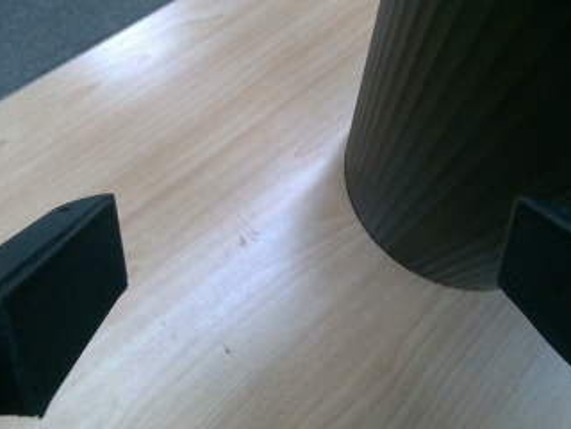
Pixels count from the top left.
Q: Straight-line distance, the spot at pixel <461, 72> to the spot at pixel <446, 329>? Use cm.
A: 20.0 cm or so.
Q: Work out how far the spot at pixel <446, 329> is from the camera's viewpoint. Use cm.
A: That's 28.1 cm.
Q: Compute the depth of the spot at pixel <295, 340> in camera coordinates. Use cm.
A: Its depth is about 27.5 cm.
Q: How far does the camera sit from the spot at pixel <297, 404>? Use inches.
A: Estimated at 10.2 in.
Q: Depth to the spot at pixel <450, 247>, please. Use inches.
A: Its depth is about 9.1 in.
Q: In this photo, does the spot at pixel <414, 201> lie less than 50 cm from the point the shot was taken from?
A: yes
